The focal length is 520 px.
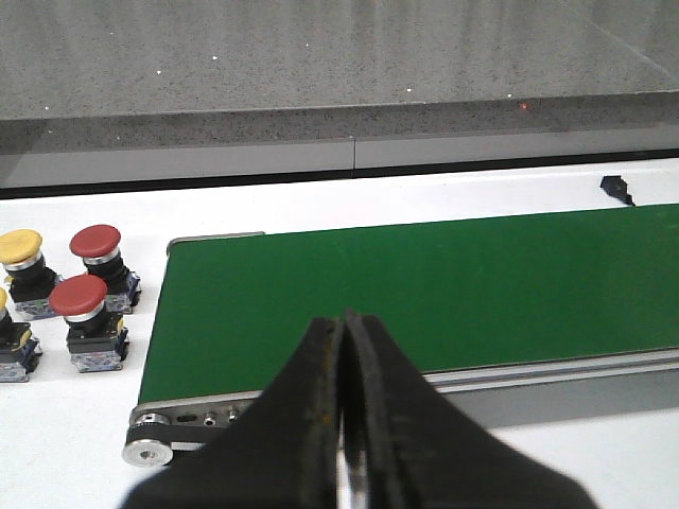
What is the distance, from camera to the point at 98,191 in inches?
23.71

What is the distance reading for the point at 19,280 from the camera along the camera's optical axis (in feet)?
1.384

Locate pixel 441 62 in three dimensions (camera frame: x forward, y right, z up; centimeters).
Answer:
(64.8, 12.6, 21.0)

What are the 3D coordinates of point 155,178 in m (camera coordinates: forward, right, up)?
(0.604, -0.214, 0.061)

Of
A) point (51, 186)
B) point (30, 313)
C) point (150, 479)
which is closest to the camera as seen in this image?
point (150, 479)

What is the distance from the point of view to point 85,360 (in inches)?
15.59

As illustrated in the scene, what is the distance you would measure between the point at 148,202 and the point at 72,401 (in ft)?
0.840

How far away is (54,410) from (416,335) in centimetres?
26.7

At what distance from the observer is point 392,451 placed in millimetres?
67

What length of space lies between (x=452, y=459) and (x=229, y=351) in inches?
11.52

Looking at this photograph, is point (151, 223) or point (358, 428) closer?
point (358, 428)

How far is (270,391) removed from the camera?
0.270ft

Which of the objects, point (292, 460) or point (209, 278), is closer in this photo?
point (292, 460)

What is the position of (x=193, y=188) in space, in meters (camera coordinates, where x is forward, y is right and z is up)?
(0.612, -0.172, 0.050)

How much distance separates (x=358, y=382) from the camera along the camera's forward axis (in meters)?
0.098

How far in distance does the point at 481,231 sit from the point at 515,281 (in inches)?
2.37

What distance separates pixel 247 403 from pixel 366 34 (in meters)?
0.571

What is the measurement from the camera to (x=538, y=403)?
0.376 m

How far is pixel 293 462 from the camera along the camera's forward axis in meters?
0.062

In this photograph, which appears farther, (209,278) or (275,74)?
(275,74)

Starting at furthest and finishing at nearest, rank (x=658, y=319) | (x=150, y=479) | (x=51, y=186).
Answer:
(x=51, y=186)
(x=658, y=319)
(x=150, y=479)

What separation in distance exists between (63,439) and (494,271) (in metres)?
0.331

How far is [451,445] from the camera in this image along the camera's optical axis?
6.7 cm
